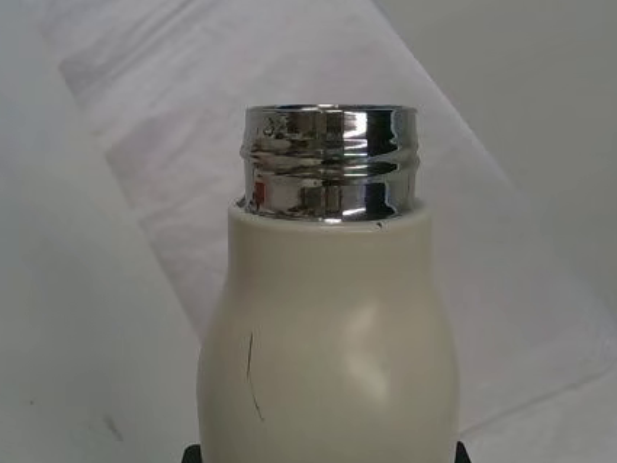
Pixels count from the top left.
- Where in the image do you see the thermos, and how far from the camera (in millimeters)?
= <327, 370>, 122 mm
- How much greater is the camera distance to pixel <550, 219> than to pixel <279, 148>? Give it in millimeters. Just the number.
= 597
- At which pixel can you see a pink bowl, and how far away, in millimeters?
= Not visible
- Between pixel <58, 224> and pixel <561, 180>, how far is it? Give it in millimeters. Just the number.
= 592
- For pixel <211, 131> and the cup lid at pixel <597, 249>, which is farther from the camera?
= No cup lid in this image
